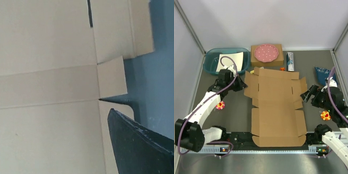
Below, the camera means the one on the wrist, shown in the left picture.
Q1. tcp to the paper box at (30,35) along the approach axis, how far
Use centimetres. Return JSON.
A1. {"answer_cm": 23.8}

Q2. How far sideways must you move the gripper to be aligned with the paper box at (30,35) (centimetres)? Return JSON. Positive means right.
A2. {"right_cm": -4.4}

